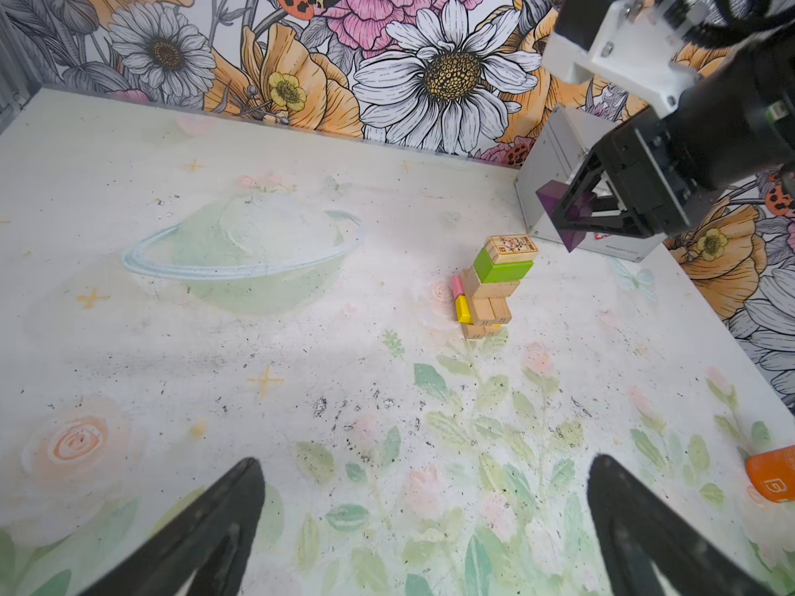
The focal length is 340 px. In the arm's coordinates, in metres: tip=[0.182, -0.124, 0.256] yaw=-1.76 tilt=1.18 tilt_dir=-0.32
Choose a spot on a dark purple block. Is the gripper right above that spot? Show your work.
Dark purple block: pixel (557, 206)
Where the gripper would land: (335, 553)
Gap right in the picture ≈ 0.123 m
Gap up in the picture ≈ 0.199 m
Picture right, in the arm's axes = (cos(yaw), sin(yaw)) = (cos(-1.76), sin(-1.76)) = (-0.188, -0.982)
Picture up, in the arm's axes = (-sin(yaw), cos(yaw)) = (0.982, -0.188)
Move = gap right × picture right + gap up × picture up = 0.123 × (-0.188, -0.982) + 0.199 × (0.982, -0.188) = (0.172, -0.158) m
Goal = tip + move = (0.182, -0.124) + (0.172, -0.158) = (0.354, -0.282) m
Length of the move = √(0.172² + (-0.158)²) = 0.234 m
Lined up (within 0.02 m)? 0.234 ≥ 0.02, so no
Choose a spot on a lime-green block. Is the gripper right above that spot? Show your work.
Lime-green block: pixel (504, 269)
Where the gripper would land: (335, 553)
Gap right in the picture ≈ 0.141 m
Gap up in the picture ≈ 0.241 m
Picture right, in the arm's axes = (cos(yaw), sin(yaw)) = (cos(-1.76), sin(-1.76)) = (-0.188, -0.982)
Picture up, in the arm's axes = (-sin(yaw), cos(yaw)) = (0.982, -0.188)
Move = gap right × picture right + gap up × picture up = 0.141 × (-0.188, -0.982) + 0.241 × (0.982, -0.188) = (0.210, -0.184) m
Goal = tip + move = (0.182, -0.124) + (0.210, -0.184) = (0.392, -0.308) m
Length of the move = √(0.210² + (-0.184)²) = 0.279 m
Lined up (within 0.02 m)? 0.279 ≥ 0.02, so no
